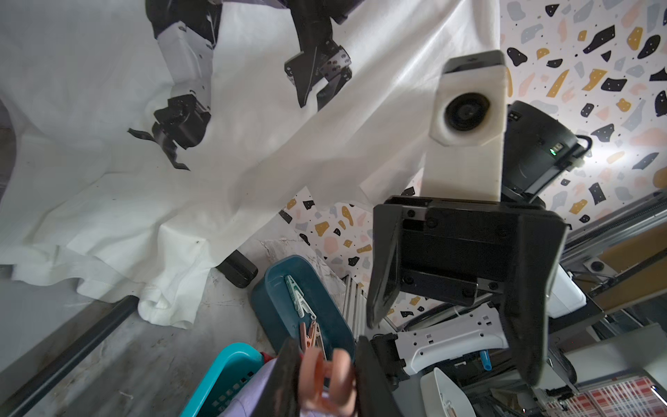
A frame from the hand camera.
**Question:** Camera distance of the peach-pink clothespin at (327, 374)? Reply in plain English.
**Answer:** It's 3.0 inches away.

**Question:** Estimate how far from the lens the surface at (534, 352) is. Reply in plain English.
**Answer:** Roughly 4.3 inches.

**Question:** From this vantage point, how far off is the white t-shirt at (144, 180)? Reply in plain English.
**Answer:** I'd say 12.6 inches.

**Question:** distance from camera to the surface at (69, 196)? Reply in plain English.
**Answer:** Maybe 10.9 inches.

